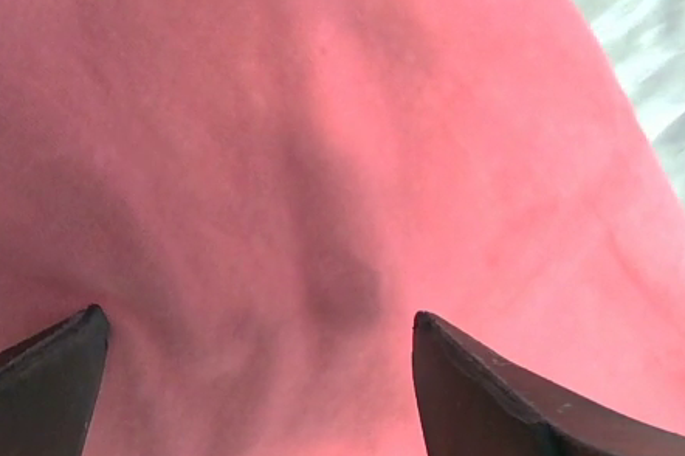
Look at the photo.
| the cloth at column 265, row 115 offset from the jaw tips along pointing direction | 39 millimetres. |
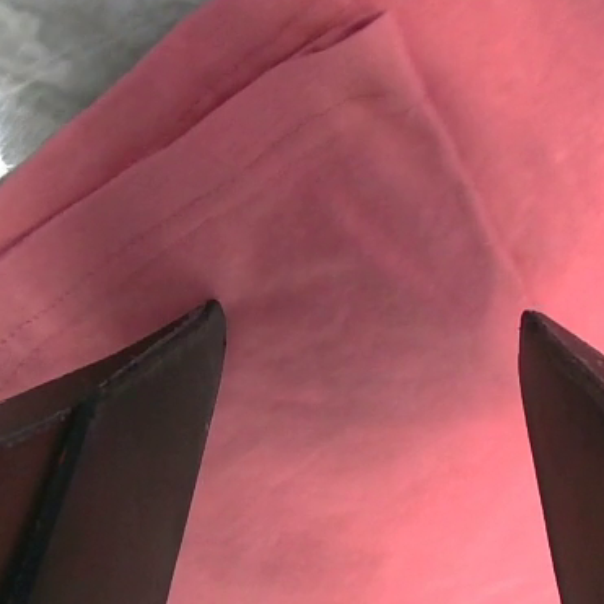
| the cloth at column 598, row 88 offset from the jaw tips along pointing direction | 53 millimetres. |
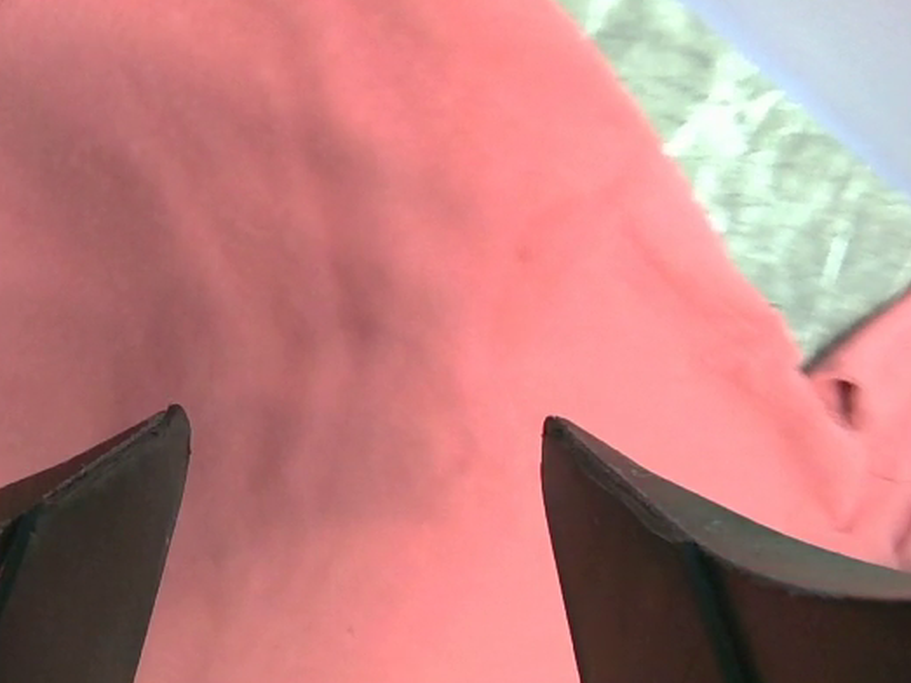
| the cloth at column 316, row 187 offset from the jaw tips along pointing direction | 84 millimetres. |
